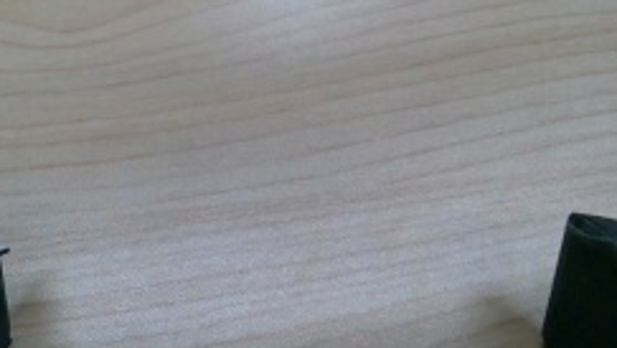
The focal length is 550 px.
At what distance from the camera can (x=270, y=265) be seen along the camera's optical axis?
0.110 m

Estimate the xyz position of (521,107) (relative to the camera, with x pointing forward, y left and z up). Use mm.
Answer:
(137, -48, 15)

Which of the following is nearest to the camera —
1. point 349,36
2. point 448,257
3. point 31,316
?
point 31,316

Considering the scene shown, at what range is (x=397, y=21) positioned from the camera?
14.7 centimetres

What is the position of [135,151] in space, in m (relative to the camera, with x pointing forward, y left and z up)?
(0.118, 0.038, 0.005)

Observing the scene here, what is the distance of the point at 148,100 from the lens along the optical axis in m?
0.126

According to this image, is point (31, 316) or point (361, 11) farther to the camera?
point (361, 11)

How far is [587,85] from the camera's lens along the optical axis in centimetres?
14.3

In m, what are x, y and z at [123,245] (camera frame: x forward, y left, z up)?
(0.107, 0.038, -0.014)

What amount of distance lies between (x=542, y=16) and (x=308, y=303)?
9.8 cm

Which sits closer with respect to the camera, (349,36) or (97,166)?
(97,166)

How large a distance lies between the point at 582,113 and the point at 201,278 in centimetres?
9.5

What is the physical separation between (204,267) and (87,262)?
2.4cm

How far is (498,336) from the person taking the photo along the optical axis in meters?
0.109

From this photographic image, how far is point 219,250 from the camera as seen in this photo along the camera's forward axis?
0.110m

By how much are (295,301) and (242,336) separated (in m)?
0.013

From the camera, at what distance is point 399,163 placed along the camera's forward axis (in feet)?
0.412

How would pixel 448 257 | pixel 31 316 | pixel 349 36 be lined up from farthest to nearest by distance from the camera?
1. pixel 349 36
2. pixel 448 257
3. pixel 31 316

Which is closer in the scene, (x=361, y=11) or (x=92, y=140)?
(x=92, y=140)

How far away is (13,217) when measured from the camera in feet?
0.351

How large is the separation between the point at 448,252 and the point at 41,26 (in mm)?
110

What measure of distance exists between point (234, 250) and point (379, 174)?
0.036 metres

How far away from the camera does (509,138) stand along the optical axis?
13.3cm
